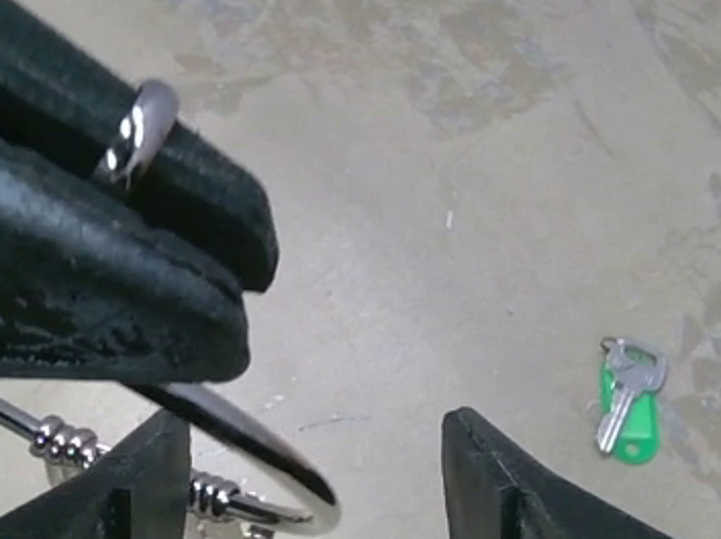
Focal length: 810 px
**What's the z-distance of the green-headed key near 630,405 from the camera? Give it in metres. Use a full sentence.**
From the viewpoint of this photo, the green-headed key near 630,405 is 0.337 m away.

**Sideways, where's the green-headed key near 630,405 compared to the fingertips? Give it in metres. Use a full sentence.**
The sideways correction needed to align the end effector with the green-headed key near 630,405 is 0.131 m right.

